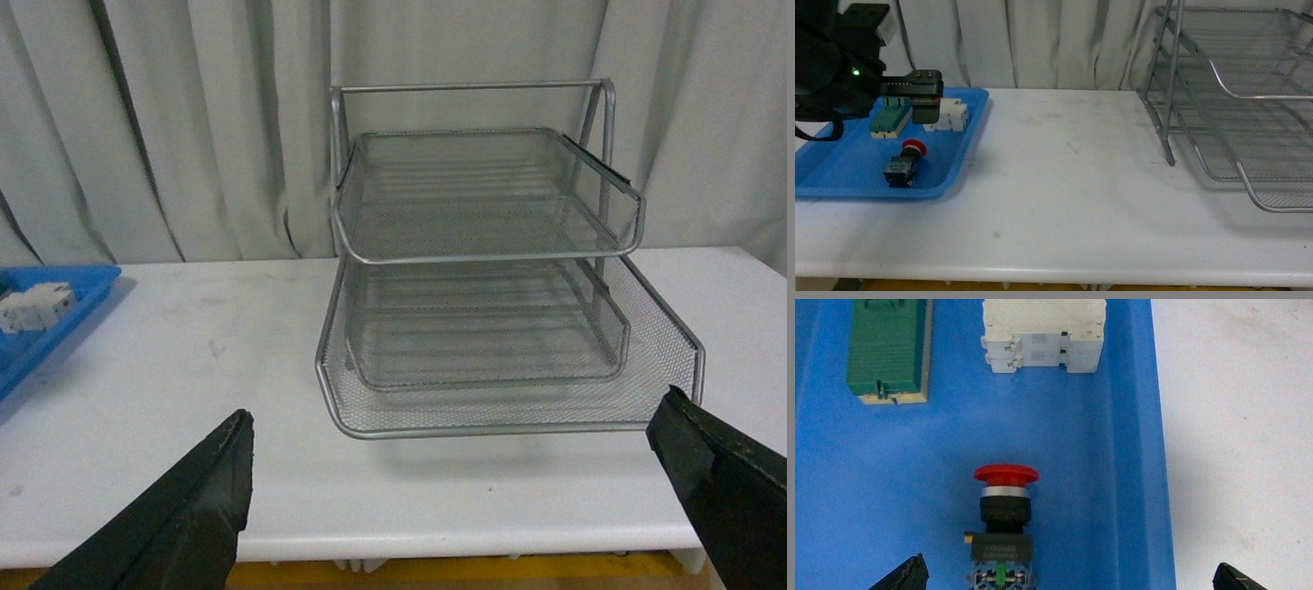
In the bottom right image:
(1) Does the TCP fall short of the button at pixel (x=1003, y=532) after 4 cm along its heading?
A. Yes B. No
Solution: A.
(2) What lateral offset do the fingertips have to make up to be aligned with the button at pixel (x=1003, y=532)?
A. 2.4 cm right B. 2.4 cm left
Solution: B.
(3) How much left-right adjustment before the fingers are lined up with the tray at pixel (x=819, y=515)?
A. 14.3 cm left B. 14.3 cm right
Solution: A.
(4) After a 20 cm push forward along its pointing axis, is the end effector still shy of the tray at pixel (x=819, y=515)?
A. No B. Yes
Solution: A.
